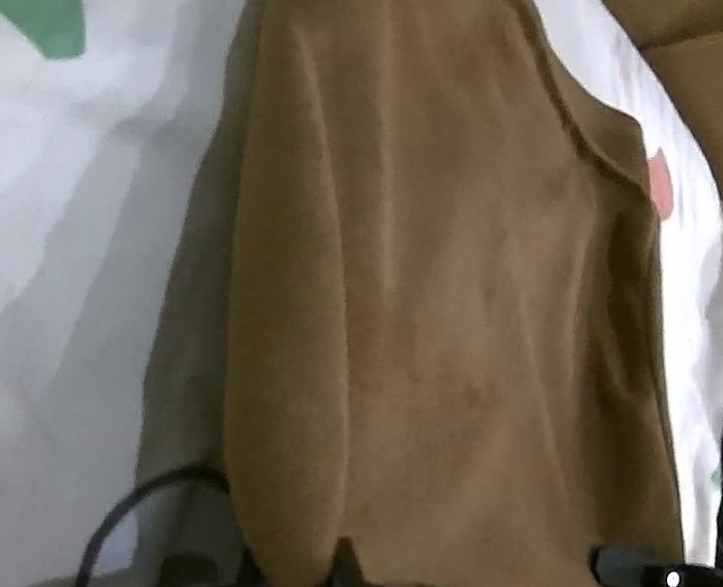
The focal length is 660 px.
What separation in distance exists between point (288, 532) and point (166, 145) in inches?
4.36

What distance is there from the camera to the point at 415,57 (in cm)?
23.3

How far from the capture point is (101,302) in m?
0.15

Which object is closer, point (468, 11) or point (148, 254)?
point (148, 254)

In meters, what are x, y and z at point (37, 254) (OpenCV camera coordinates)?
(-0.077, -0.011, 0.144)

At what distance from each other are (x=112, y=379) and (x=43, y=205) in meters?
0.05

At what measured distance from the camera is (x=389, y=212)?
19.1cm

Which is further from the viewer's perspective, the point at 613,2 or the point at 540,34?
the point at 613,2

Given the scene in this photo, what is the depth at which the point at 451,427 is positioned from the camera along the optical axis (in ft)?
0.67

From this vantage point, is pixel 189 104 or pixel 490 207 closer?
pixel 189 104

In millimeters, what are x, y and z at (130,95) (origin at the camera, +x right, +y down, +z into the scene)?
(-62, -57, 169)

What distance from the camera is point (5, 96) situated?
0.14m

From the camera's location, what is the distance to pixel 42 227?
0.14m

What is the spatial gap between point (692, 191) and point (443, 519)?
0.43 m

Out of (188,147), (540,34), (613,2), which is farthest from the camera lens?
(613,2)

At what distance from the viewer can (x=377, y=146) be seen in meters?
0.19

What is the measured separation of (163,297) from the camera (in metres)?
0.17

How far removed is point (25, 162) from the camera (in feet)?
0.47

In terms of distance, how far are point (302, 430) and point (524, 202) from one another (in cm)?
17.6

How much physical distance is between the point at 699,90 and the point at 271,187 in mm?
458

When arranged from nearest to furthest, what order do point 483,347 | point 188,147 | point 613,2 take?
point 188,147, point 483,347, point 613,2

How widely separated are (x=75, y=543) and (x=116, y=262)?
0.07 meters

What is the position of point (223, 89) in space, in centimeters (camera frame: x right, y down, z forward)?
(-4.1, -6.4, 19.2)
